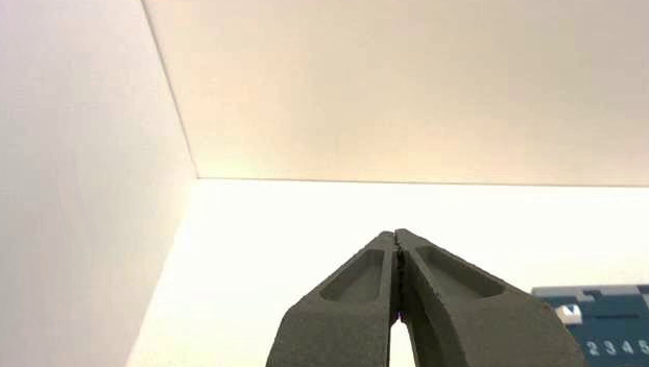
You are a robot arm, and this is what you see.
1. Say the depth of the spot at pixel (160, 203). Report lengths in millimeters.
About 543 millimeters
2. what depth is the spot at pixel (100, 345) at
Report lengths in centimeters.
About 43.5 centimeters
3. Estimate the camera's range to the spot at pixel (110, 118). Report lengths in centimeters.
About 44.4 centimeters
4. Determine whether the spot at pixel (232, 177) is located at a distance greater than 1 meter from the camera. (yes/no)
No
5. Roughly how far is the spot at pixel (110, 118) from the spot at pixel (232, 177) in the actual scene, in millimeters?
About 220 millimeters
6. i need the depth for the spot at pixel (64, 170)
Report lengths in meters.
About 0.384 meters
